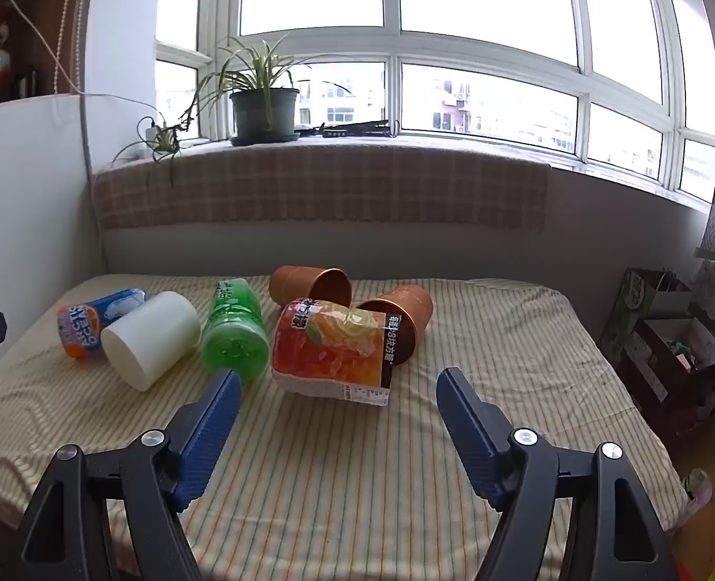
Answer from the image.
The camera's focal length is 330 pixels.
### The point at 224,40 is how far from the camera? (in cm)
92.4

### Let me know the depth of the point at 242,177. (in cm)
51.4

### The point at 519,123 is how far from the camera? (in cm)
112.6

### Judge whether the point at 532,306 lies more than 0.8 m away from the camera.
no

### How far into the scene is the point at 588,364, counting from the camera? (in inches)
12.0

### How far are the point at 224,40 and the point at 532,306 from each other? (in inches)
53.7

